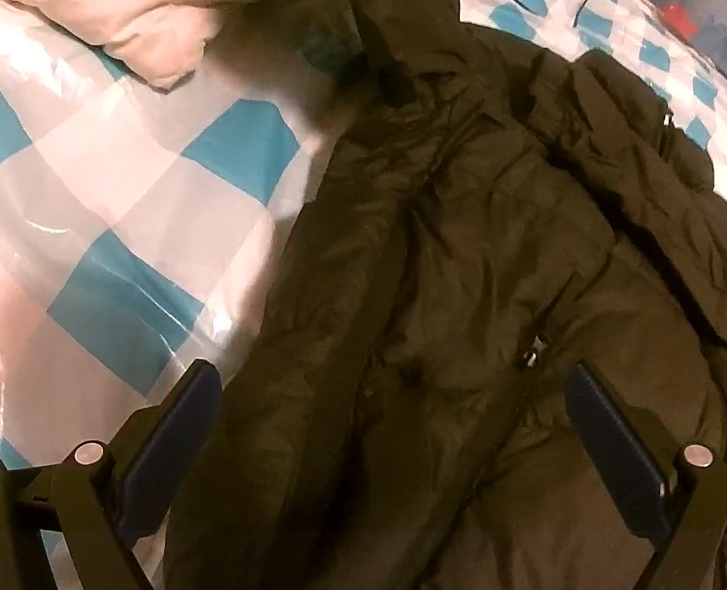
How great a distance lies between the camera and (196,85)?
0.206 meters

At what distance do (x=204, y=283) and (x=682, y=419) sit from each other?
23.8 cm

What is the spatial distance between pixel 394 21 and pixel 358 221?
104 mm

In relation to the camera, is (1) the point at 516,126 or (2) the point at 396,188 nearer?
(2) the point at 396,188

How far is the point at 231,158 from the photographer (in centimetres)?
20.2

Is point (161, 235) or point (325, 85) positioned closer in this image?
point (161, 235)

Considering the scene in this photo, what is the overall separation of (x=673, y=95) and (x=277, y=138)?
57.8 centimetres

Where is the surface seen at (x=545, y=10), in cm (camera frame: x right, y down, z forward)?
(23.4, -36.2, 42.6)

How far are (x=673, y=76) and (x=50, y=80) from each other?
2.390 ft

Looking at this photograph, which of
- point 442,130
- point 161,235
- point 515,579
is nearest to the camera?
point 515,579

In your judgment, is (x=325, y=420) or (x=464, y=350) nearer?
(x=325, y=420)

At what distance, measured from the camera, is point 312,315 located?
153mm

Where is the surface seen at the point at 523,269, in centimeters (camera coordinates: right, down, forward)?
(7.4, -1.1, 19.0)

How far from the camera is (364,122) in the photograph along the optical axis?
0.206 m

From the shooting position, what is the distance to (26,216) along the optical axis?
133 mm

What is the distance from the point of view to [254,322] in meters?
0.178

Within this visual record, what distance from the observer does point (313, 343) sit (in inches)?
5.83

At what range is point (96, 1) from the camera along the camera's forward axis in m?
0.136

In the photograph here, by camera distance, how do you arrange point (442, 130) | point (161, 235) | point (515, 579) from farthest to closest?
point (442, 130)
point (161, 235)
point (515, 579)

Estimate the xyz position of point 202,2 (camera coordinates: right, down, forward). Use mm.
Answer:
(-86, -147, 172)

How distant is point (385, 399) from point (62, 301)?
13.7cm

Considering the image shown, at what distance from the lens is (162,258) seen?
170 millimetres

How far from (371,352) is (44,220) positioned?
0.146 meters
